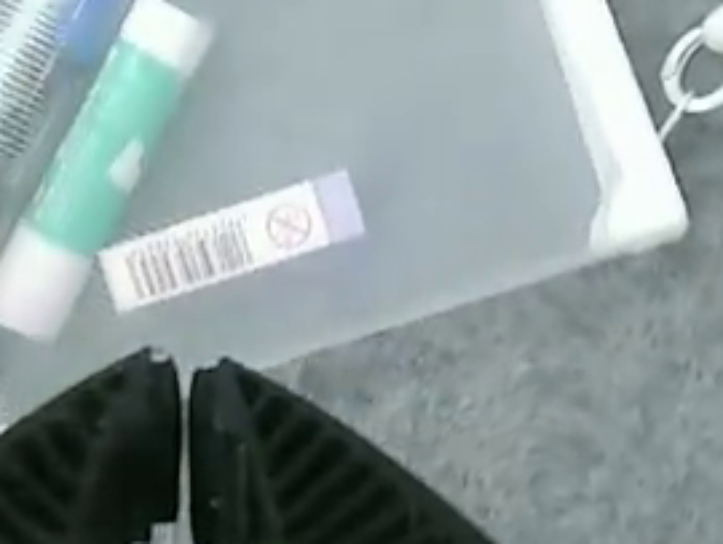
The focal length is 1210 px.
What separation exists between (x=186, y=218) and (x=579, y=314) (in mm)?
94

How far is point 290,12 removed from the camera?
278 millimetres

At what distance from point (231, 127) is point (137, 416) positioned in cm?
16.7

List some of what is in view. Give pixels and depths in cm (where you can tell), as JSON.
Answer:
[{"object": "glue stick", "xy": [87, 164], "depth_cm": 27.3}, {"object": "mesh pouch", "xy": [421, 33]}]

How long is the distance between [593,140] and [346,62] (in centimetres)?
5.8

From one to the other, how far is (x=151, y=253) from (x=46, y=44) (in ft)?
0.178

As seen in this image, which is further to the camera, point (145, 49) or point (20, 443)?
point (145, 49)

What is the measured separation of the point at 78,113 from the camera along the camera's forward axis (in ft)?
0.893

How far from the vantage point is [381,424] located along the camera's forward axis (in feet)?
0.940

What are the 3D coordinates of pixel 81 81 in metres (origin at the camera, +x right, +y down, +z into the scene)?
(-0.065, -0.044, 0.276)

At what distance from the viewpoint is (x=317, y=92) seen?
0.280 meters

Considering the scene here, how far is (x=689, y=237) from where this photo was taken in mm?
285

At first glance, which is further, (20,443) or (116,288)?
(116,288)

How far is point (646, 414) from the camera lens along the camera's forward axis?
288 millimetres

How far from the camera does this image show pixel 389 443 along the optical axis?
287 millimetres

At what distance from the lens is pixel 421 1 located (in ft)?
0.916

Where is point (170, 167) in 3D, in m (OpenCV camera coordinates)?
(-0.045, -0.024, 0.280)
